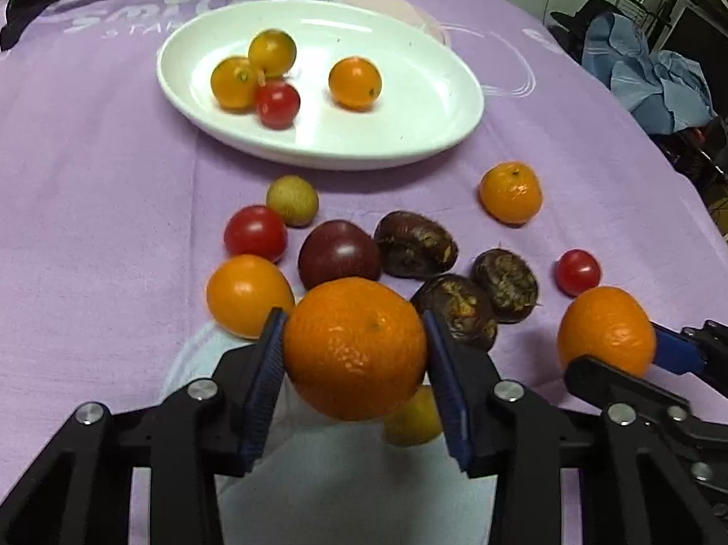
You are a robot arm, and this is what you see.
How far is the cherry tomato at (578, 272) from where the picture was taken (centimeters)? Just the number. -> 20.6
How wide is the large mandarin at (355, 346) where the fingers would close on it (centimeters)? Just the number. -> 4.1
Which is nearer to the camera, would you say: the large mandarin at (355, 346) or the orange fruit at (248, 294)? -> large mandarin
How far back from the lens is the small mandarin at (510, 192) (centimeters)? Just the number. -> 23.2
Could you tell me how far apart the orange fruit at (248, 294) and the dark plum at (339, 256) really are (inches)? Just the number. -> 1.7
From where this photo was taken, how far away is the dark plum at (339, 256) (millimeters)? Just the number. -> 167
